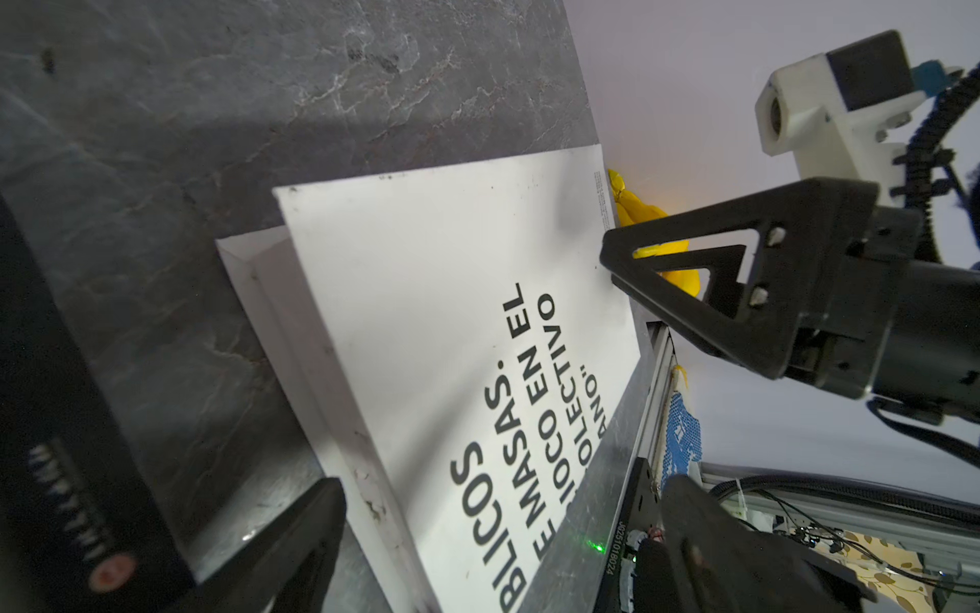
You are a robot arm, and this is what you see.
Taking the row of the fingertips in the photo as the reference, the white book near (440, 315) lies above it.
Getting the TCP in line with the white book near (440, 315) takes 1.7 centimeters left and 3.3 centimeters up.
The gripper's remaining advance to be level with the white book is 3.8 centimeters.
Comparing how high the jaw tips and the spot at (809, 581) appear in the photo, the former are higher.
